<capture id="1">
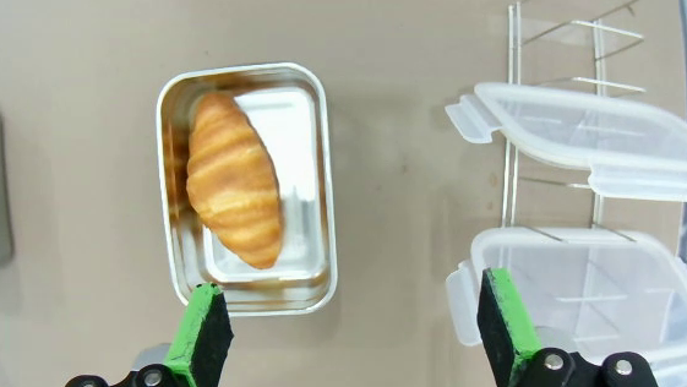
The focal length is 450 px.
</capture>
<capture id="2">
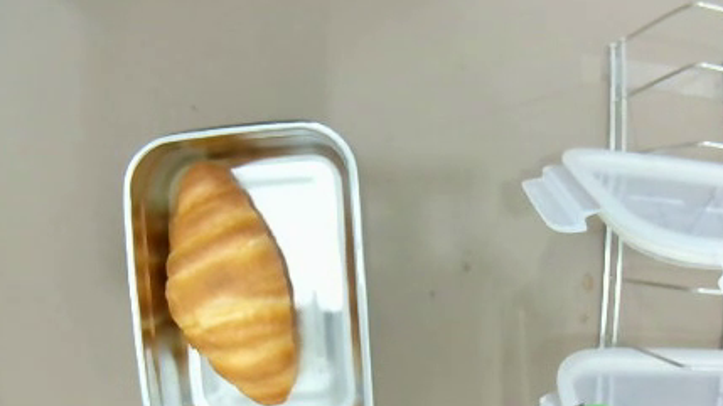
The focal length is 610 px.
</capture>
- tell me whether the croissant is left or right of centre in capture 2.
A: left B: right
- A
